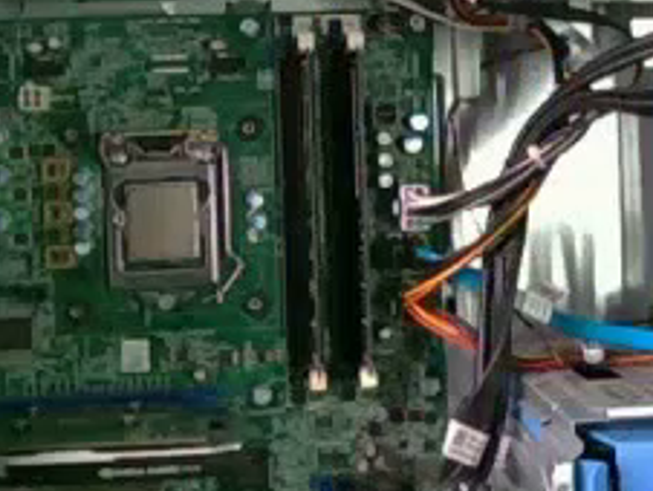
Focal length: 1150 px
* **the CPU socket_width:** 0.051 m
* **spatial distance the green motherboard at 171,391 to the CPU socket at 166,180:** 0.089 m
* **range to the CPU socket:** 0.482 m
